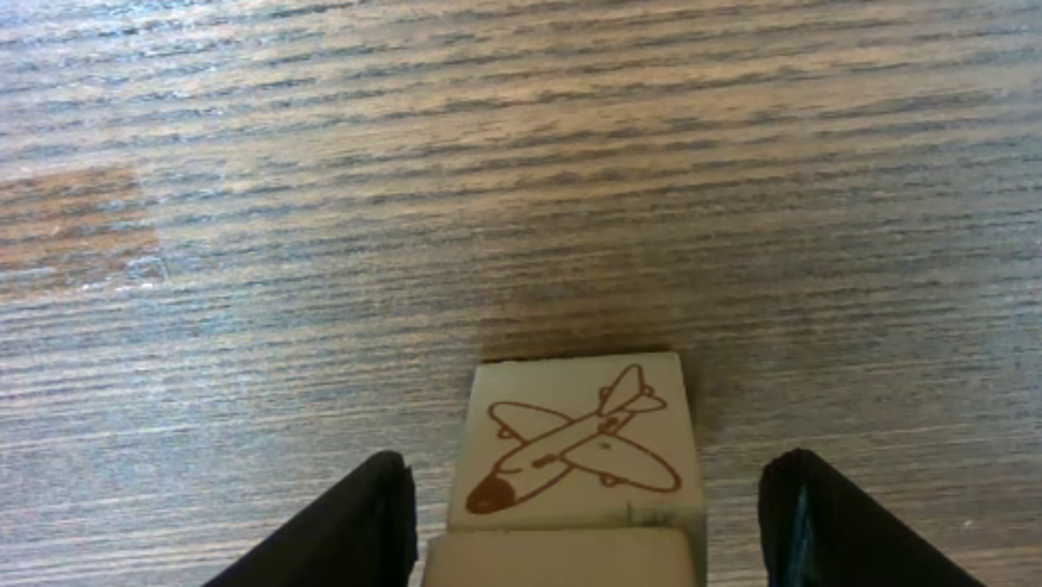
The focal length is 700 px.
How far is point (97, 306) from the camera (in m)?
0.10
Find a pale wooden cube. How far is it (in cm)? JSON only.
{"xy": [585, 575], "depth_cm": 7.2}
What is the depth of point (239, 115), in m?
0.09
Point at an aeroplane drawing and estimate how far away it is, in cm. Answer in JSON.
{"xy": [570, 444], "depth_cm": 8.9}
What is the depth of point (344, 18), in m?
0.08
